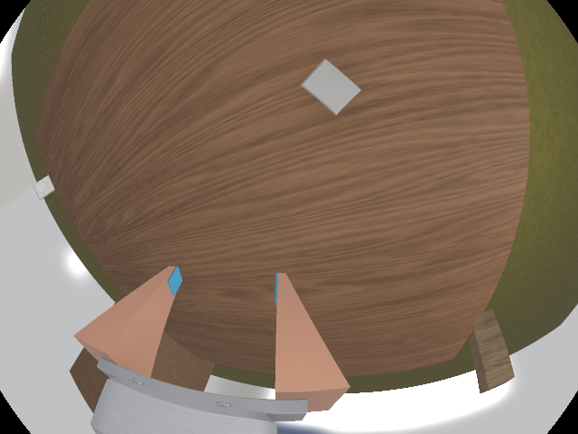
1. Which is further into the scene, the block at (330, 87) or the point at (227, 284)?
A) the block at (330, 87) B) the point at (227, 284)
B
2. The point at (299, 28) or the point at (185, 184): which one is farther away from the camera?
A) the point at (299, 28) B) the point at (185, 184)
B
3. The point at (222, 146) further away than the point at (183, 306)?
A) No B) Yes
A
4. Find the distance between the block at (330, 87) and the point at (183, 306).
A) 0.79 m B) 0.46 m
B
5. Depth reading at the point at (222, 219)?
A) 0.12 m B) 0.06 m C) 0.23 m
C
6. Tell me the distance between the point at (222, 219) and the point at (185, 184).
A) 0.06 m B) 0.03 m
A
